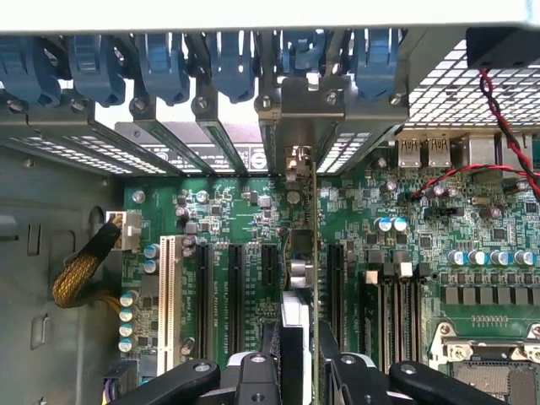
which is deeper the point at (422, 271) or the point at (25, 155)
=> The point at (422, 271)
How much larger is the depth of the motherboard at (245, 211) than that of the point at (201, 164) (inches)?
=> 1.1 in
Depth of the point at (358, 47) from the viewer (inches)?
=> 3.6 in
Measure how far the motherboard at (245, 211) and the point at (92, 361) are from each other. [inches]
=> 4.9 in
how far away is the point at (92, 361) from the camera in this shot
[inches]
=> 7.5 in
